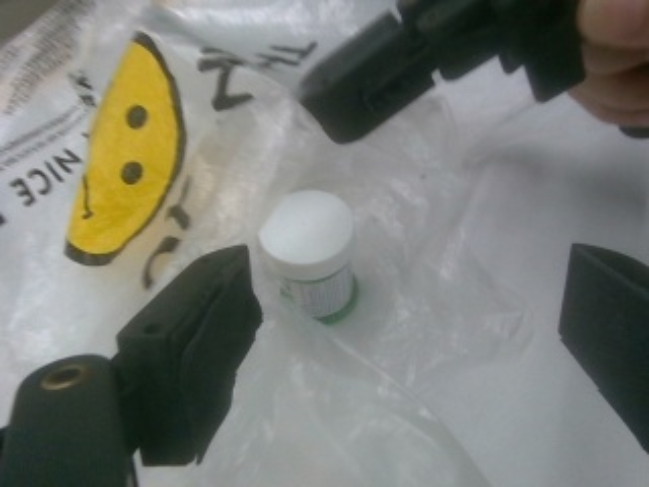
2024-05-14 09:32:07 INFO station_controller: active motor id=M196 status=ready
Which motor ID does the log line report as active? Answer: The active motor ID is M196.
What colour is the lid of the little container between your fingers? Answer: The lid is white.
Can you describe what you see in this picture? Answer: A small capped container stands on a clear plastic bag with a smiley face and lettering printed on it, with black gripper fingers around it and part of a person's hand at the upper right.
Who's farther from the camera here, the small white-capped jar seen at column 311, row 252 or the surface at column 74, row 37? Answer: The surface at column 74, row 37
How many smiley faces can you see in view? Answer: There is one smiley face.
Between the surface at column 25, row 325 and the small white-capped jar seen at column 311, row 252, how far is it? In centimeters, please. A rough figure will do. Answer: Roughly 15 centimeters
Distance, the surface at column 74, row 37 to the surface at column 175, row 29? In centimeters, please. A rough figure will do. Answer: Roughly 13 centimeters
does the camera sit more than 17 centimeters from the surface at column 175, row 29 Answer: Yes
